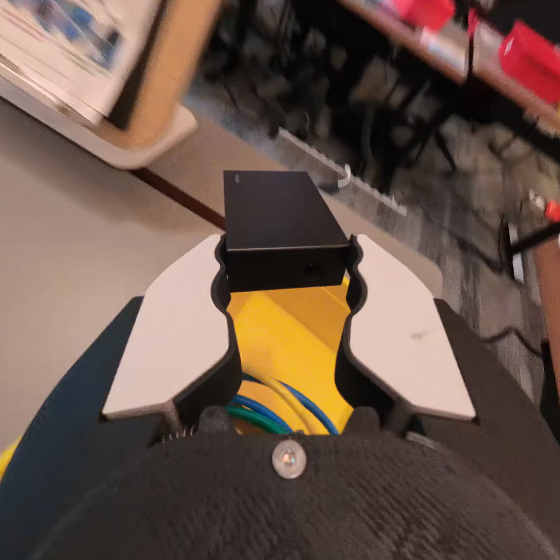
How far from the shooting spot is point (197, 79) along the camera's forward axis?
1587 mm

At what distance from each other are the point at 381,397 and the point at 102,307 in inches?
11.73

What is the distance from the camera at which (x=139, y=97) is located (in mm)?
249

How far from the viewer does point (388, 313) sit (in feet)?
0.279

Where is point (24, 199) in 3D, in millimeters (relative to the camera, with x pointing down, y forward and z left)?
(-86, 309, 269)

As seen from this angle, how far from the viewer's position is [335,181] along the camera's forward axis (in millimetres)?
1613

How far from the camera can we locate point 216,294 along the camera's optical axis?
95 mm

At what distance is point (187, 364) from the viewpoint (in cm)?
7.3

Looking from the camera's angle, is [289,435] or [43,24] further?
[43,24]

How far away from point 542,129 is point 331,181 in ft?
3.102

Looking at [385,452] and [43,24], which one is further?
[43,24]

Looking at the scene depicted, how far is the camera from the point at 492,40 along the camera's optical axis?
4.371 ft

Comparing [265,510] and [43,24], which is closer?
[265,510]

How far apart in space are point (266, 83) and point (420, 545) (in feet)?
7.154

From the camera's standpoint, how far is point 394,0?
1.184m

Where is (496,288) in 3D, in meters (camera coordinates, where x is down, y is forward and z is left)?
(0.044, 1.713, -1.293)

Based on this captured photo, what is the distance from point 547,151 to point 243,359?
163.4cm

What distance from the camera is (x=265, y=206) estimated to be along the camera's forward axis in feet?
0.467

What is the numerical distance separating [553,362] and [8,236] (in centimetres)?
55.4

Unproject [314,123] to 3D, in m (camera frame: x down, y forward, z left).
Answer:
(-0.977, 1.736, -0.214)
